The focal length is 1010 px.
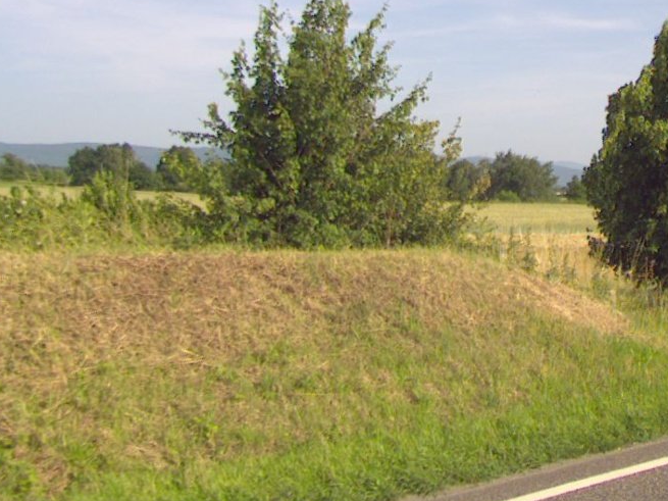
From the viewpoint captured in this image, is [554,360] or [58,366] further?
[554,360]

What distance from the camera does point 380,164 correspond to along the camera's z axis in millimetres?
11830

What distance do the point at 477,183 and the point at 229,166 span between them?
4.39m

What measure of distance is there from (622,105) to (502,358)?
36.7ft

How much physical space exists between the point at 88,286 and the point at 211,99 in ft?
21.1

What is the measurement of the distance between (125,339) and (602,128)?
14.2 meters

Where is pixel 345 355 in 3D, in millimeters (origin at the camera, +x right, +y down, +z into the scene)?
(100, 755, 7654)

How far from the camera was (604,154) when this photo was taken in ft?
59.7

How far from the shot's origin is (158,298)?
7.51m

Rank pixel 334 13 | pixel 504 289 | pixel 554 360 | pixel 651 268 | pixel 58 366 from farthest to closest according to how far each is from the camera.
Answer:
pixel 651 268 → pixel 334 13 → pixel 504 289 → pixel 554 360 → pixel 58 366

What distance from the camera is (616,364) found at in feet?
29.7

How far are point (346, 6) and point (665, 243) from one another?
26.5 feet

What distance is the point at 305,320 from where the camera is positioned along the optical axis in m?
7.88

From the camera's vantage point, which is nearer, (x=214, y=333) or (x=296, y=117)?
(x=214, y=333)

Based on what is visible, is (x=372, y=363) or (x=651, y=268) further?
(x=651, y=268)

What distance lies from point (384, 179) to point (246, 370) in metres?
4.60

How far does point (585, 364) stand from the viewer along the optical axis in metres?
8.78

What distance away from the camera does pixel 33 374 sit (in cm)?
636

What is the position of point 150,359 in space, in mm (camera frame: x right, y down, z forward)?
(-1168, 677, 6826)

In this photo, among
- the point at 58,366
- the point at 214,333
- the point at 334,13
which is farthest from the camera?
the point at 334,13

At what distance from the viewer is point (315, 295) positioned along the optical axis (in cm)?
830

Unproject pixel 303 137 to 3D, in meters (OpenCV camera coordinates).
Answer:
(-0.31, -1.20, 11.19)

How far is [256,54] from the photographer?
38.2ft
